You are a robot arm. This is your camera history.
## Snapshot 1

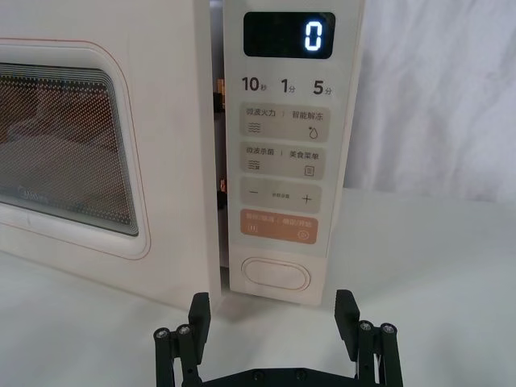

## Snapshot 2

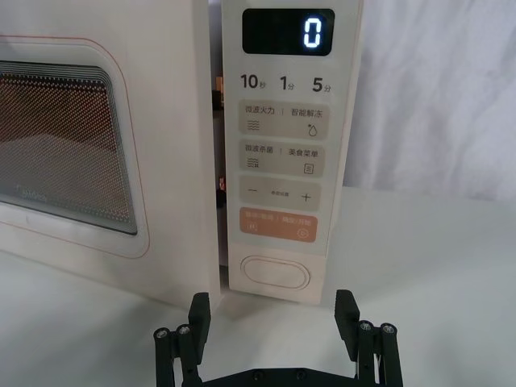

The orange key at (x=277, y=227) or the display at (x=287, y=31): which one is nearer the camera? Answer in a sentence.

Of the display at (x=287, y=31) and the orange key at (x=277, y=227), the one nearer the lens is the display.

